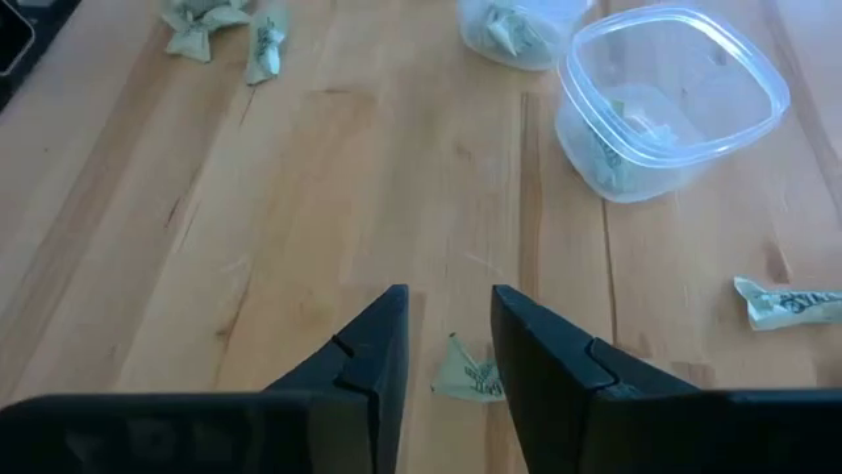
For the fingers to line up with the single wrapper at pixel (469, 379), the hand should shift 12 mm right.
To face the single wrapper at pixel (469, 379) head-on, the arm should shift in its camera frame down.
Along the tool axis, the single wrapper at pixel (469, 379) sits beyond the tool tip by 58 mm.
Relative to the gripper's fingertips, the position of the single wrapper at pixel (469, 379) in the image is lower.
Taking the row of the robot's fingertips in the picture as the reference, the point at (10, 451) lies below it.
